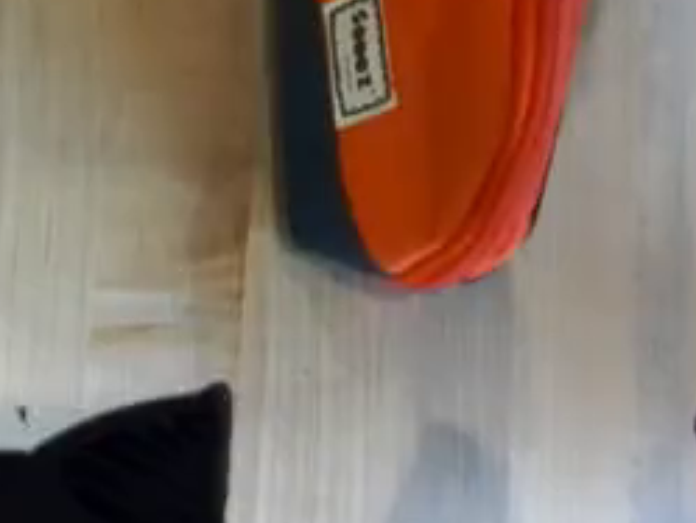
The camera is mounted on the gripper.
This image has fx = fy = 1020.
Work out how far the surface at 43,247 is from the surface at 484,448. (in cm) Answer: 15.5 cm
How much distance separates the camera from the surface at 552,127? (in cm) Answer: 27.1 cm
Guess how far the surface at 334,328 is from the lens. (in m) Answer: 0.326 m
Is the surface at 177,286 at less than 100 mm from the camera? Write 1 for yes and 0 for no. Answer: 0
